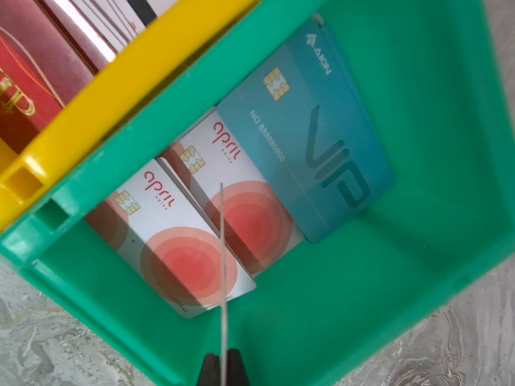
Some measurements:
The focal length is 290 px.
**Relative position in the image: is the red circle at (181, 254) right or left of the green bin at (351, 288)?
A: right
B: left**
B

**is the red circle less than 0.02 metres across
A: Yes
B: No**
B

